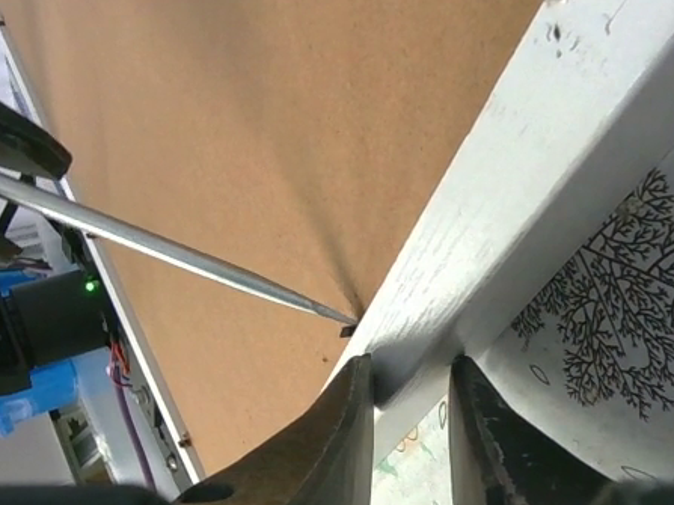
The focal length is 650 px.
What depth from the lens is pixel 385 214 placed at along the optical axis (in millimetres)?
134

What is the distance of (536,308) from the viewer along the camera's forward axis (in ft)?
0.434

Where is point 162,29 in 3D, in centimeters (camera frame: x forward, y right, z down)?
(21.9, -5.5, -7.1)

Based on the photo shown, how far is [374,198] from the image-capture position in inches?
5.33

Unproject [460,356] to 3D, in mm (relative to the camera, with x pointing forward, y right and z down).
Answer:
(135, 26, 22)

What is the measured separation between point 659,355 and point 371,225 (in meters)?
0.063

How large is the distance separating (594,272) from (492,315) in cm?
2.1

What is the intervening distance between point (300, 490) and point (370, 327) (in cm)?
6.9

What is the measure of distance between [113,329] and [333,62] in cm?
41.6

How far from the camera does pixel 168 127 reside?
0.792ft

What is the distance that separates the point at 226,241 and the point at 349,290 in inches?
2.96

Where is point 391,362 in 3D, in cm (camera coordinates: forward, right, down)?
(13.7, 1.2, 2.3)

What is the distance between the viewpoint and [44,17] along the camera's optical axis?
14.98 inches

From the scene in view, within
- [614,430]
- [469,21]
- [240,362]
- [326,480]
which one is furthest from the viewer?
[240,362]

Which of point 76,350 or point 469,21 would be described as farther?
point 76,350

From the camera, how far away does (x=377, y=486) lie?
220mm

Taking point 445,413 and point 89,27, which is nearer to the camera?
point 445,413

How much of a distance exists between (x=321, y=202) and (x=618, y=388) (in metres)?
0.078

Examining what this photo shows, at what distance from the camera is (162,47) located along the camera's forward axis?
22.3 centimetres

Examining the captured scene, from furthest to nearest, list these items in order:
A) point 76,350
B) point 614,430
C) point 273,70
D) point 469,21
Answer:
point 76,350 > point 273,70 > point 614,430 > point 469,21

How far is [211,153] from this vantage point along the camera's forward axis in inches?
8.26

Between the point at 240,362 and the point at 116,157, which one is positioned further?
the point at 116,157

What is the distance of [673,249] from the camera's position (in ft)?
0.333
